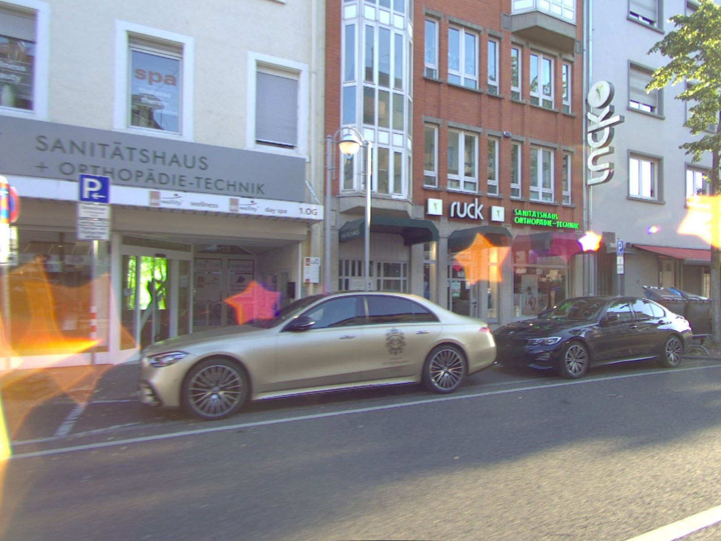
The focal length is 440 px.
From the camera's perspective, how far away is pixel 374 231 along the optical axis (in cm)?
1123

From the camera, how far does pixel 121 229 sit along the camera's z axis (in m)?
8.98

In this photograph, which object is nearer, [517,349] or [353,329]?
[353,329]

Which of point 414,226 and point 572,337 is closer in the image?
point 572,337

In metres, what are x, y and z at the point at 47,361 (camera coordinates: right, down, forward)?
(-5.70, 1.60, 8.53)

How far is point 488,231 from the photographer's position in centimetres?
1166

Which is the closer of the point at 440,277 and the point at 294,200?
the point at 294,200

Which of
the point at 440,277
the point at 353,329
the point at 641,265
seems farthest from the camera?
the point at 641,265

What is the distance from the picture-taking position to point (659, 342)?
8.63 m

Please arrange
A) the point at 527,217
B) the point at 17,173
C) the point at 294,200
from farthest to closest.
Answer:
1. the point at 527,217
2. the point at 294,200
3. the point at 17,173

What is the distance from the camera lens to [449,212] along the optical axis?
11886mm

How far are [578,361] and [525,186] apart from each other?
6908 mm

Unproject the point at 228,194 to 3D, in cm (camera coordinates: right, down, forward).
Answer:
(-248, -138, 863)

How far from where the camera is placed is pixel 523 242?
1215 centimetres

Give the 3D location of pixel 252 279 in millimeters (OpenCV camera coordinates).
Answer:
(-3639, 291, 15366)

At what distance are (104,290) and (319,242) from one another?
14.6ft

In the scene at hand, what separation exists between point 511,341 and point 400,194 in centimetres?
468

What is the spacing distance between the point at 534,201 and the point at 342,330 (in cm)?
962

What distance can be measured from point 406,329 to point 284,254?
19.1 ft

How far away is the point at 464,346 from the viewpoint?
671 cm

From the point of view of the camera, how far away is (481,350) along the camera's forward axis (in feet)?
22.3

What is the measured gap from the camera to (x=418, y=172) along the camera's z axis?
11.6 meters

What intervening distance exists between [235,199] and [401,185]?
420 cm
